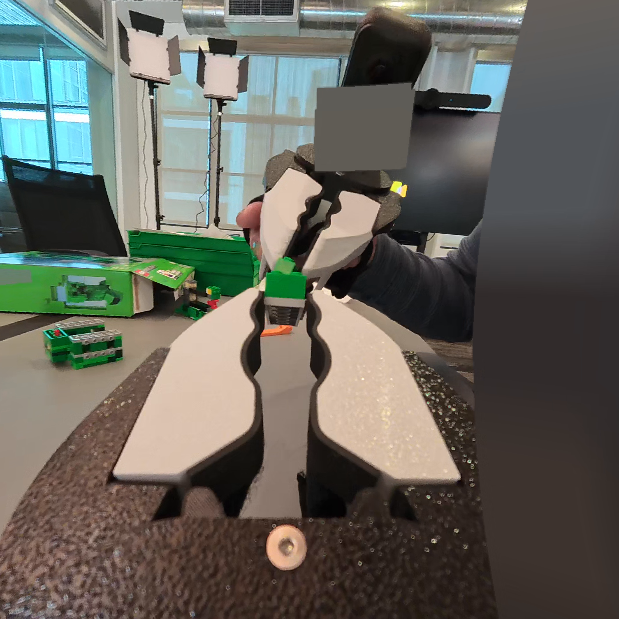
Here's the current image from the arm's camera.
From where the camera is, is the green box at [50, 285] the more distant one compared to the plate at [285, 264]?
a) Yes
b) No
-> a
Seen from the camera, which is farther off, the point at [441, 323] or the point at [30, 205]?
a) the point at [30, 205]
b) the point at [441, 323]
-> a
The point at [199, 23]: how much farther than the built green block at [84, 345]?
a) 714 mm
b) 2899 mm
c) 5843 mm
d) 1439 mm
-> b
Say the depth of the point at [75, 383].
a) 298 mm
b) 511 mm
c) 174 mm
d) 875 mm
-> a
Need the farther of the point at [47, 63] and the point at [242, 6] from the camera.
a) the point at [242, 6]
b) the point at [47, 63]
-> b
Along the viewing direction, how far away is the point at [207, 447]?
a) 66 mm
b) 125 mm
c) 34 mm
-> a
